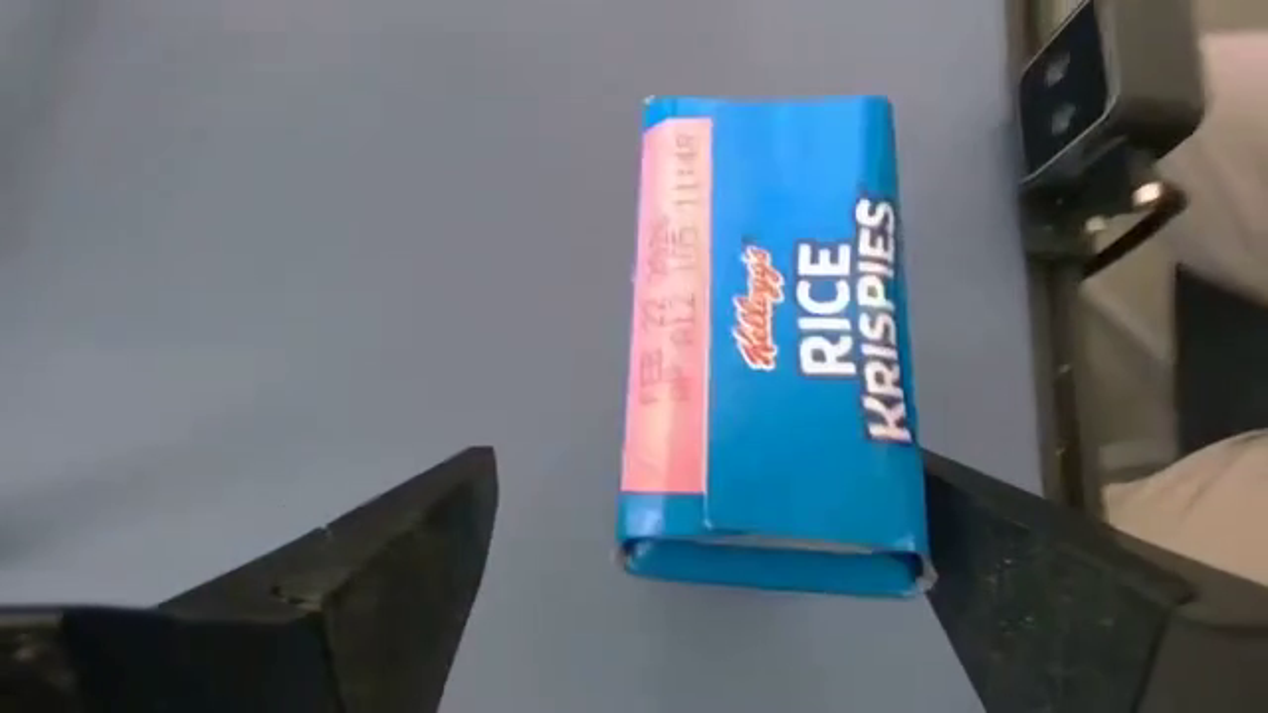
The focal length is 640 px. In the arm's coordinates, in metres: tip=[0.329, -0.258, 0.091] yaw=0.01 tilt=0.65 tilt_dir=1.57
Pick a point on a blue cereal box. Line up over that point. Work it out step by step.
Blue cereal box: pixel (773, 476)
Spot straight below the gripper: (698, 474)
Gap right in the picture ≈ 0.005 m
Gap up in the picture ≈ -0.005 m
Picture right, in the arm's axes = (cos(yaw), sin(yaw)) = (cos(0.01), sin(0.01)) = (1.000, 0.010)
Picture up, in the arm's axes = (-sin(yaw), cos(yaw)) = (-0.010, 1.000)
Move = gap right * picture right + gap up * picture up = 0.005 * (1.000, 0.010) + (-0.005) * (-0.010, 1.000) = (0.005, -0.005) m
Target = tip + move = (0.329, -0.258) + (0.005, -0.005) = (0.334, -0.263) m
Length of the move = sqrt(0.005^2 + (-0.005)^2) = 0.007 m
Already lined up (within 0.02 m)? 0.007 < 0.02, so yes
